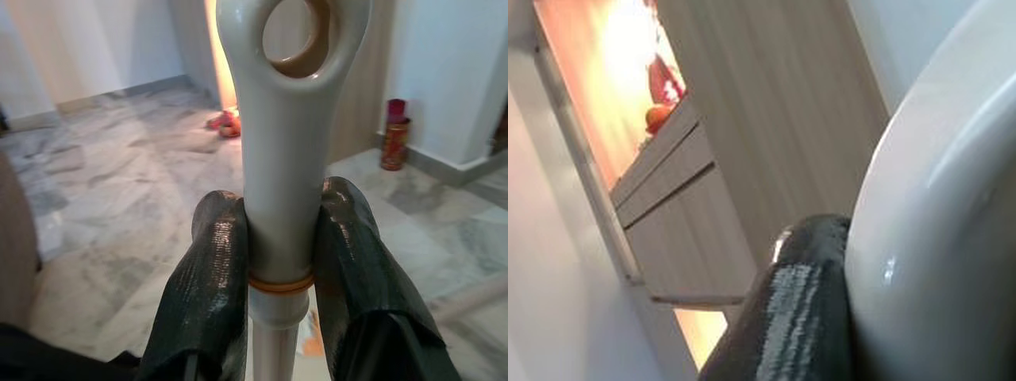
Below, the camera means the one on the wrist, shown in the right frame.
Q: Estimate depth: the spot at (868, 195).
A: 67 mm
Q: camera to the spot at (930, 376) distance pls
A: 64 mm
Q: How far does the white looped grip @ (954, 332) sit from the spot at (876, 196)?
A: 16 mm
Q: how far apart the spot at (939, 292) and the spot at (930, 376)
A: 10 mm
Q: Depth estimate for the white looped grip @ (954, 332), please.
A: 62 mm
Q: I want to know how far the spot at (876, 196) is from the camera.
A: 65 mm
